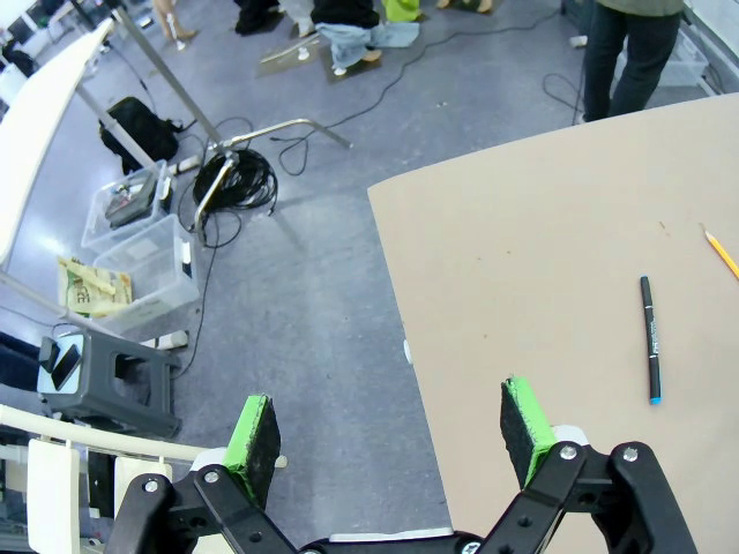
The spot at pixel (x=137, y=376) is at a depth of 5 feet.
The spot at pixel (x=158, y=40) lies at a distance from the spot at pixel (x=256, y=39) of about 4 feet.
Of the spot at pixel (x=256, y=39) and the spot at pixel (x=158, y=40), the more remote from the camera is the spot at pixel (x=158, y=40).
Seen from the camera, the spot at pixel (x=163, y=91) lies at a depth of 8 feet.
The extra depth of the spot at pixel (x=64, y=139) over the spot at pixel (x=54, y=230) is 2 feet.
